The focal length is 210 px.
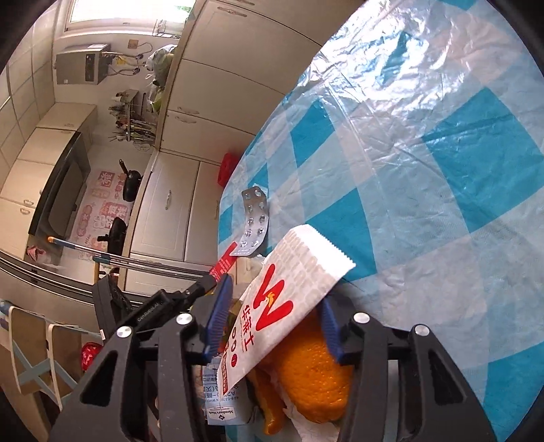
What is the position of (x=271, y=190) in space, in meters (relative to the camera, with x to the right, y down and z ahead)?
(-0.001, -0.043, 0.237)

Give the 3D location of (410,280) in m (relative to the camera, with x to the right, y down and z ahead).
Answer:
(0.068, 0.026, 0.084)

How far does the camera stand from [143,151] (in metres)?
1.710

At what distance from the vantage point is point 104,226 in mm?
1347

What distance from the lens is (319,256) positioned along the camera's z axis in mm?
111

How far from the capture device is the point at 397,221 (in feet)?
0.321

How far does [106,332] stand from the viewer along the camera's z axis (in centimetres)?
13.8

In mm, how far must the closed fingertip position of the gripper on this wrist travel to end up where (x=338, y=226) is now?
58

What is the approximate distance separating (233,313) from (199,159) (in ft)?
4.873

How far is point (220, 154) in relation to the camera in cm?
142.2

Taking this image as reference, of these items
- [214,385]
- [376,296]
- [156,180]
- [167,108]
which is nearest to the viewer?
[376,296]

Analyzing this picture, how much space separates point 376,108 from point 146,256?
123.8cm

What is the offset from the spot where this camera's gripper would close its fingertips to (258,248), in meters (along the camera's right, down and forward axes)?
(-0.017, -0.013, 0.104)

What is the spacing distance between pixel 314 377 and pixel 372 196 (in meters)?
0.107

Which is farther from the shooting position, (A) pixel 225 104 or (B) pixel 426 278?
(A) pixel 225 104

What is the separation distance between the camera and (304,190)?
181 mm

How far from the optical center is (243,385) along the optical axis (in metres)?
0.149

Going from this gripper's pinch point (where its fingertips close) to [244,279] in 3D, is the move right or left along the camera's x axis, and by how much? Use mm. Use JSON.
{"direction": "left", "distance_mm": 29}

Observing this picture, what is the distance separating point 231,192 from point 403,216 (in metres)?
0.317

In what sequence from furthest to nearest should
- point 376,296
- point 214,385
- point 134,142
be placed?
point 134,142
point 214,385
point 376,296

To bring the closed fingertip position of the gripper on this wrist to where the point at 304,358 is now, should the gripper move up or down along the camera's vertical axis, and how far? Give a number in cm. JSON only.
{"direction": "down", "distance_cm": 3.2}

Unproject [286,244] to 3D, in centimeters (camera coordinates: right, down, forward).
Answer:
(1.0, 1.2, 14.4)

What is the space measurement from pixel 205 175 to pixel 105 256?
3.188 ft

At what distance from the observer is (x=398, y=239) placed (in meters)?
0.096

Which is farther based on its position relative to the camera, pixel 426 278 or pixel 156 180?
pixel 156 180

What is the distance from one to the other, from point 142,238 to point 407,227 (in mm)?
1269

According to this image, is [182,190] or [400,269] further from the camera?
[182,190]
